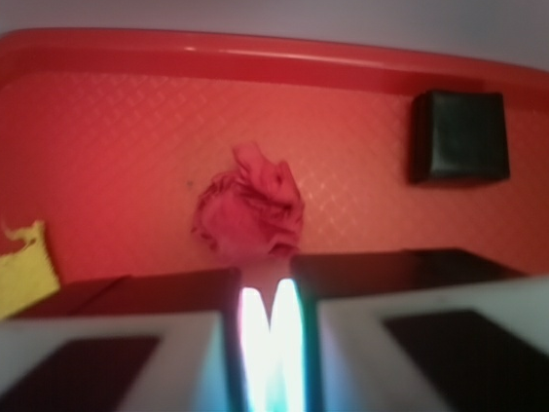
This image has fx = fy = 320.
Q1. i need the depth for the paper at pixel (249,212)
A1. 16.7 centimeters.

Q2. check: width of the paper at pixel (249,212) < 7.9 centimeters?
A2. Yes.

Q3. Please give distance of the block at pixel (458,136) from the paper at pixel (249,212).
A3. 11.1 centimeters.

